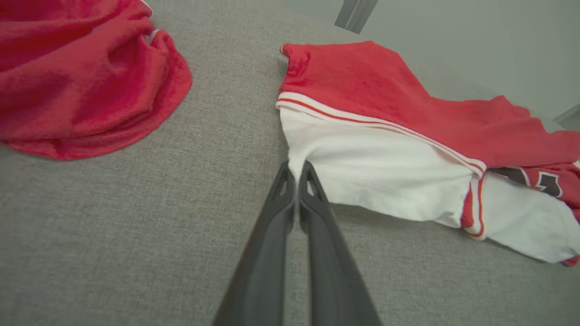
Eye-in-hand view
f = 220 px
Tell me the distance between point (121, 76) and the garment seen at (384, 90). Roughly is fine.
202mm
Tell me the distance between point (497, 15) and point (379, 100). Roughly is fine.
692mm
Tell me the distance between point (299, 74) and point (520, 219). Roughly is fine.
238mm
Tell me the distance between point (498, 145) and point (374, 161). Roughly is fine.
137mm
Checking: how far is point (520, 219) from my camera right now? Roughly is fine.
189mm
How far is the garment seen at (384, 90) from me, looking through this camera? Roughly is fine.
202mm
